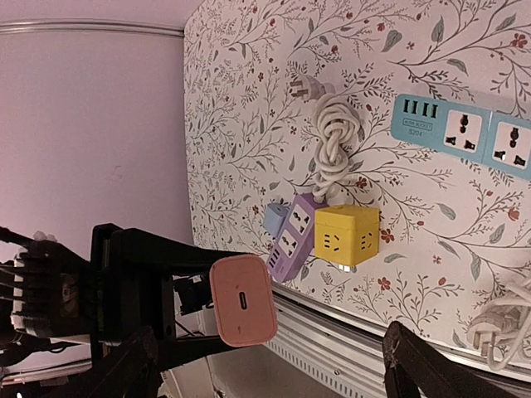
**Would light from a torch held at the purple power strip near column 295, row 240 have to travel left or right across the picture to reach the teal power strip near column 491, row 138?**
right

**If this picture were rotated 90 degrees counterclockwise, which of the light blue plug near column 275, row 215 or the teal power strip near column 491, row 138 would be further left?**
the teal power strip

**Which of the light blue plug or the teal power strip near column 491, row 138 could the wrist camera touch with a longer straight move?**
the light blue plug

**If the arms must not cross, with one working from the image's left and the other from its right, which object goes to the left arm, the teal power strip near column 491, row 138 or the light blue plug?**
the light blue plug

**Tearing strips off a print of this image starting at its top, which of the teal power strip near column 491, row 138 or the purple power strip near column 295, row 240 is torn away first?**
the teal power strip

